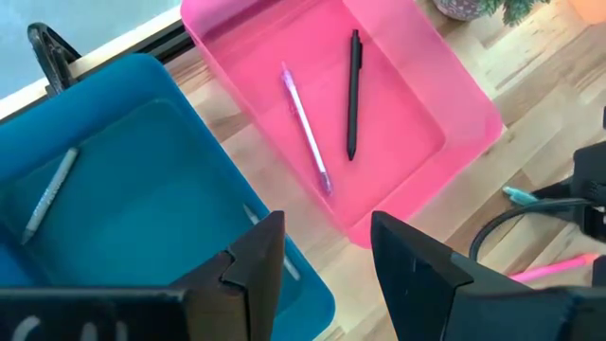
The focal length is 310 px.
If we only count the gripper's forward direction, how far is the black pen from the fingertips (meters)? 0.263 metres
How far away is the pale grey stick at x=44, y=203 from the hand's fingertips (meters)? 0.278 metres
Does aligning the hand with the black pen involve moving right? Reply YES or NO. YES
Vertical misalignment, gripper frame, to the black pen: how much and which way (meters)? 0.072 metres up
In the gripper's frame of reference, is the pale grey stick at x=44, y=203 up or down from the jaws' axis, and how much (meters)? 0.058 metres down
